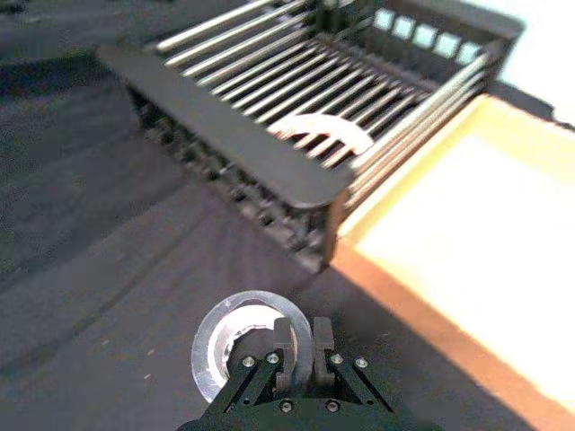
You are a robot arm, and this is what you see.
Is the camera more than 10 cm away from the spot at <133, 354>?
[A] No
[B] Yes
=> B
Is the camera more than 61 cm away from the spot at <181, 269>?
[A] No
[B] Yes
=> A
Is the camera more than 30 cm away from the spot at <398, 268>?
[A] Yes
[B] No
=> B
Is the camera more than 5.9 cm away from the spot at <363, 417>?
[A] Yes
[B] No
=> A
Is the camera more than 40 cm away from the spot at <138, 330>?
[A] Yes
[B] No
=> B
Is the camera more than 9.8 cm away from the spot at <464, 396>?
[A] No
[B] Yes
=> B
